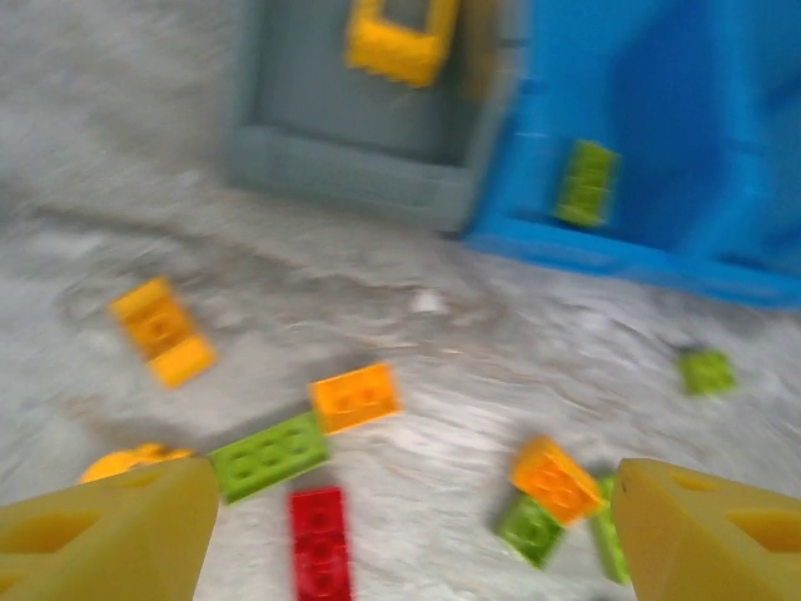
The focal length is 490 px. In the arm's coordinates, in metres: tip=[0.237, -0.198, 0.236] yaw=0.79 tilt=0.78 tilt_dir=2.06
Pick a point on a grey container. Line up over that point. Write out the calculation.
Grey container: at (327, 132)
Where the gripper would land: (310, 461)
Error right in the picture ≈ -0.001 m
Error up in the picture ≈ 0.223 m
Picture right, in the arm's axes = (cos(yaw), sin(yaw)) = (cos(0.79), sin(0.79)) = (0.704, 0.710)
Picture up, in the arm's axes = (-sin(yaw), cos(yaw)) = (-0.710, 0.704)
Move = error right · picture right + error up · picture up = -0.001 · (0.704, 0.710) + 0.223 · (-0.710, 0.704) = (-0.159, 0.156) m
New position = tip + move = (0.237, -0.198) + (-0.159, 0.156) = (0.078, -0.042) m
Distance to move = √((-0.159)² + 0.156²) = 0.223 m
Lined up to begin with (within 0.02 m)? 0.223 ≥ 0.02, so no
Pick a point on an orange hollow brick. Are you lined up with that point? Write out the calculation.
Orange hollow brick: at (546, 475)
Where the gripper would land: (310, 461)
Error right in the picture ≈ 0.146 m
Error up in the picture ≈ -0.008 m
Picture right, in the arm's axes = (cos(yaw), sin(yaw)) = (cos(0.79), sin(0.79)) = (0.704, 0.710)
Picture up, in the arm's axes = (-sin(yaw), cos(yaw)) = (-0.710, 0.704)
Move = error right · picture right + error up · picture up = 0.146 · (0.704, 0.710) + (-0.008) · (-0.710, 0.704) = (0.108, 0.098) m
New position = tip + move = (0.237, -0.198) + (0.108, 0.098) = (0.345, -0.100) m
Distance to move = √(0.108² + 0.098²) = 0.146 m
Lined up (within 0.02 m)? 0.146 ≥ 0.02, so no
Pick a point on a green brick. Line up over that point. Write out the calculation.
Green brick: at (273, 456)
Where the gripper would land: (310, 461)
Error right in the picture ≈ -0.020 m
Error up in the picture ≈ 0.002 m
Picture right, in the arm's axes = (cos(yaw), sin(yaw)) = (cos(0.79), sin(0.79)) = (0.704, 0.710)
Picture up, in the arm's axes = (-sin(yaw), cos(yaw)) = (-0.710, 0.704)
Move = error right · picture right + error up · picture up = -0.020 · (0.704, 0.710) + 0.002 · (-0.710, 0.704) = (-0.015, -0.013) m
New position = tip + move = (0.237, -0.198) + (-0.015, -0.013) = (0.222, -0.211) m
Distance to move = √((-0.015)² + (-0.013)²) = 0.01985 m
Lined up to begin with (within 0.02 m)? 0.01985 < 0.02, so yes
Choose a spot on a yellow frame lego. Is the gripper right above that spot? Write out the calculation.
Yellow frame lego: at (388, 49)
Where the gripper would land: (310, 461)
Error right in the picture ≈ 0.036 m
Error up in the picture ≈ 0.281 m
Picture right, in the arm's axes = (cos(yaw), sin(yaw)) = (cos(0.79), sin(0.79)) = (0.704, 0.710)
Picture up, in the arm's axes = (-sin(yaw), cos(yaw)) = (-0.710, 0.704)
Move = error right · picture right + error up · picture up = 0.036 · (0.704, 0.710) + 0.281 · (-0.710, 0.704) = (-0.174, 0.223) m
New position = tip + move = (0.237, -0.198) + (-0.174, 0.223) = (0.063, 0.025) m
Distance to move = √((-0.174)² + 0.223²) = 0.283 m
Lined up (within 0.02 m)? 0.283 ≥ 0.02, so no
